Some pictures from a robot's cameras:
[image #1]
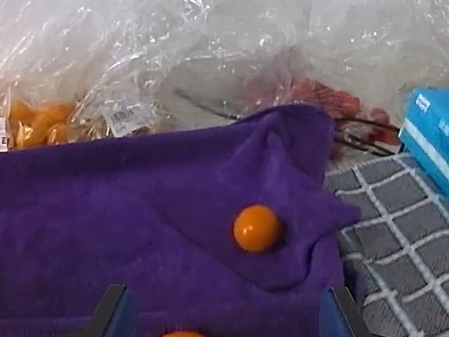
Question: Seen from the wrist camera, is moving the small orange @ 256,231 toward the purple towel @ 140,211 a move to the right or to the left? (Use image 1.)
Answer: Left.

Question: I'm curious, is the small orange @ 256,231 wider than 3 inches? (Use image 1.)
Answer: No.

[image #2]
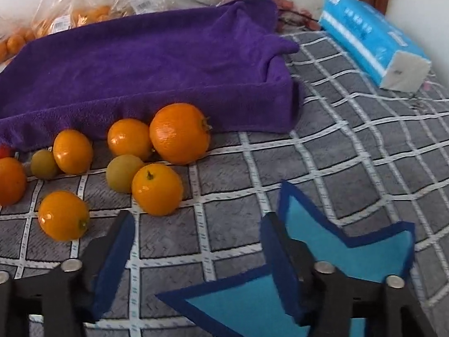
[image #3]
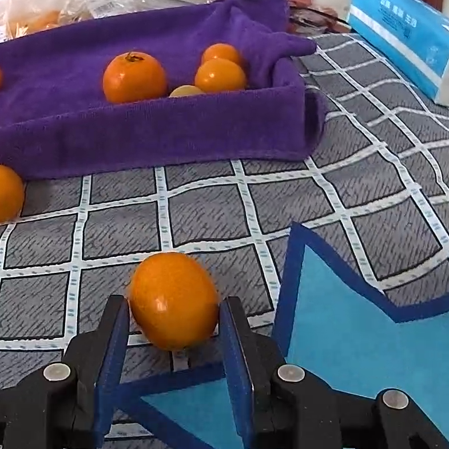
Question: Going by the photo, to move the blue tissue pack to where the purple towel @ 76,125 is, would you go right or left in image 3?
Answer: Left.

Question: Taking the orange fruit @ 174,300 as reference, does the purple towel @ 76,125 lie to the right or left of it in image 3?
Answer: Left.

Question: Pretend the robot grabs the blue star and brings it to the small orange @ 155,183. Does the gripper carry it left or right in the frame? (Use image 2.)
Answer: Left.

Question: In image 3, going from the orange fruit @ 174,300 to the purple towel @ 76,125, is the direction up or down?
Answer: Up.

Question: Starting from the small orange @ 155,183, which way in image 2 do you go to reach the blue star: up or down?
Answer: Down.

